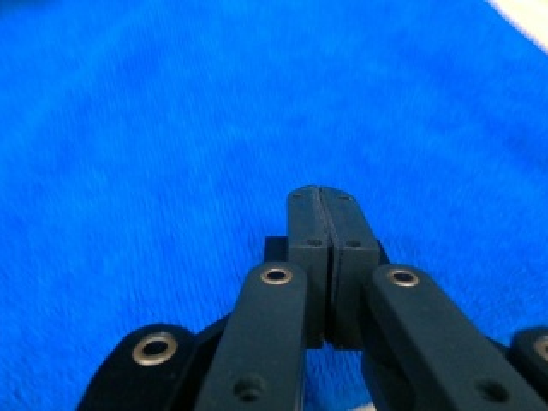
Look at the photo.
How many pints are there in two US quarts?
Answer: There are four US pints in two US quarts.
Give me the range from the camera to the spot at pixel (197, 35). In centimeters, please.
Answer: 19.3
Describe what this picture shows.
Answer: A black two-fingered gripper with its fingertips together is held over a bright blue, soft-looking fabric, with a pale area in the top right corner.
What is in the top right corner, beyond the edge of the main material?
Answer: A small patch of a pale, off-white surface can be seen there.
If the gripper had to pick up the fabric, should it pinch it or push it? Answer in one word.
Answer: Pinch
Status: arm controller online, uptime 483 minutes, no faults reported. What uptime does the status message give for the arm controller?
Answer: 483 minutes
